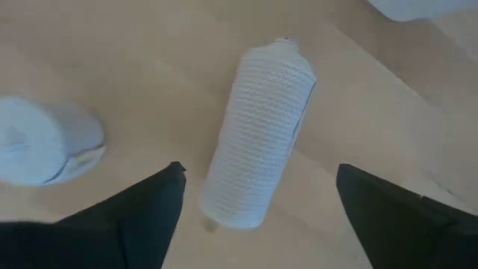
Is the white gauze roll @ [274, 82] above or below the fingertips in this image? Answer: above
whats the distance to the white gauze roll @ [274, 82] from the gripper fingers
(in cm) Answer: about 6.2 cm
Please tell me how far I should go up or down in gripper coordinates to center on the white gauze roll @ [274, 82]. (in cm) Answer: 3.4 cm up
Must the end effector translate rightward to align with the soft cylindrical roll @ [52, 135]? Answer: nope
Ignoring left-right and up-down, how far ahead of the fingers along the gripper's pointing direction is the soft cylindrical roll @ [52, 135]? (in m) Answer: about 0.019 m
